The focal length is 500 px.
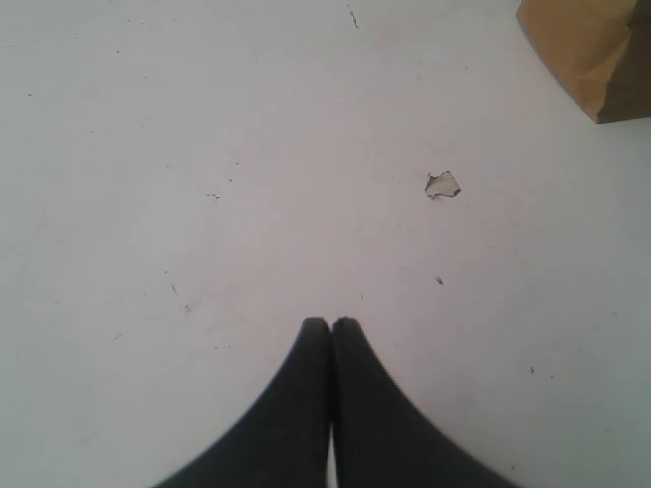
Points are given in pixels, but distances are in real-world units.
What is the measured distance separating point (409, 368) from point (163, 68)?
12.59 inches

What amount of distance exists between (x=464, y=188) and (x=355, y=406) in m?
0.240

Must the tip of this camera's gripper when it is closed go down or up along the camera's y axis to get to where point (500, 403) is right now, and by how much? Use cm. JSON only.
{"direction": "down", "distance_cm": 4.6}

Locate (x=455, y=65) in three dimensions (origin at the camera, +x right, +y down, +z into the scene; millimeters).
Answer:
(100, -120, 387)

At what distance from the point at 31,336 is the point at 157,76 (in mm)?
233

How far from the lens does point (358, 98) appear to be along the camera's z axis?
36.9cm

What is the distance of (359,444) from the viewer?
68 millimetres

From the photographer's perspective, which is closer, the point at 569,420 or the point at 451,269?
the point at 569,420

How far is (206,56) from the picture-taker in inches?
16.68

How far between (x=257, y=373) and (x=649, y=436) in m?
0.164

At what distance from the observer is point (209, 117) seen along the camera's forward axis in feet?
1.204

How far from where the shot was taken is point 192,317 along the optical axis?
0.255m

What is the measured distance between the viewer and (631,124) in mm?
326

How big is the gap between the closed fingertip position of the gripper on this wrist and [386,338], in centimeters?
12.5

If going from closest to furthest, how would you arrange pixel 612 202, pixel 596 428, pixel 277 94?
pixel 596 428 → pixel 612 202 → pixel 277 94

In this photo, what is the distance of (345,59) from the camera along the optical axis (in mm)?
403

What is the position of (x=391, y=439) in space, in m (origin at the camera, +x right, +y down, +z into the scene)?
(0.009, 0.030, 0.070)

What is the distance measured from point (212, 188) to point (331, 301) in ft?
0.379

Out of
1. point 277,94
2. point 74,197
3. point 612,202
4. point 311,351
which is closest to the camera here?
point 311,351

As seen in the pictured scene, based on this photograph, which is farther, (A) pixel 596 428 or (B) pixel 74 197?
(B) pixel 74 197

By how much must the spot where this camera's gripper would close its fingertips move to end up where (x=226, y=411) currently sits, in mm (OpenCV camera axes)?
(-45, 52, 102)

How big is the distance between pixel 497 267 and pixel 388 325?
6.7 centimetres

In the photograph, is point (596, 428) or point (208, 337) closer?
point (596, 428)

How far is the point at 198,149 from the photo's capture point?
34.4 cm

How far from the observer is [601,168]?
30.3cm

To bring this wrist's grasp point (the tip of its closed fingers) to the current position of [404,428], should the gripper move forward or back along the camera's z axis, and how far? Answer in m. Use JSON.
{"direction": "back", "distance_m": 0.047}

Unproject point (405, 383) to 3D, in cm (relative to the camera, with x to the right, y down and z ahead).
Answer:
(3.6, 7.2, 22.4)
